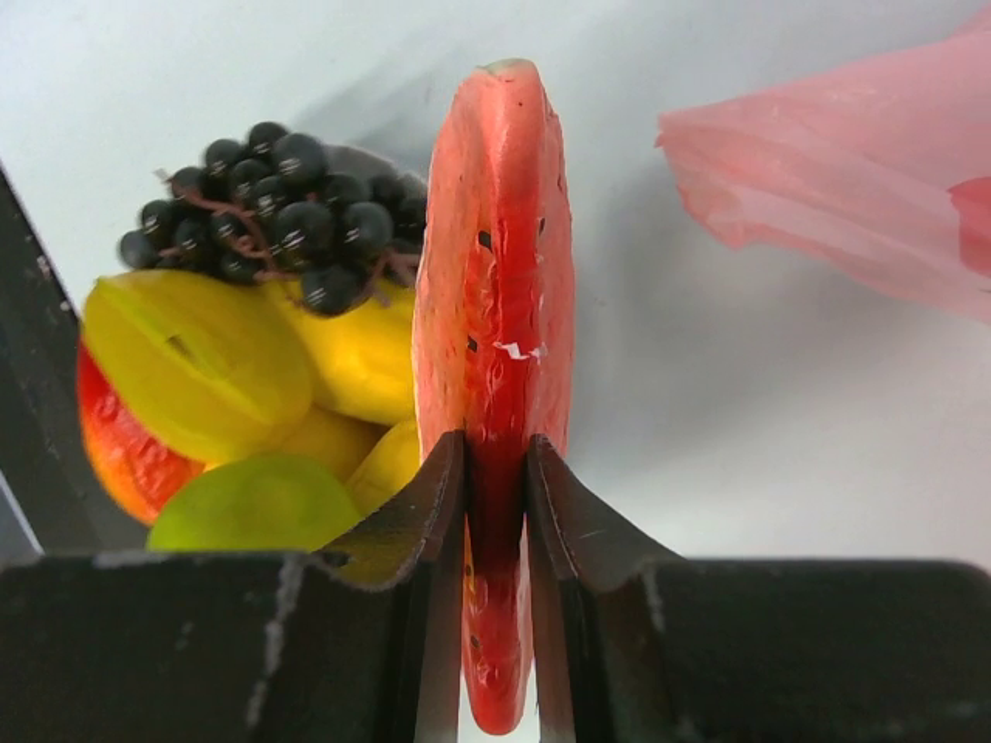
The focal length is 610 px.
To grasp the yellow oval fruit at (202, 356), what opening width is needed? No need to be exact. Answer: I'd say 6 cm.
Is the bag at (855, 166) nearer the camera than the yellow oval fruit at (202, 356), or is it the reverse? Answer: It looks like the bag is nearer.
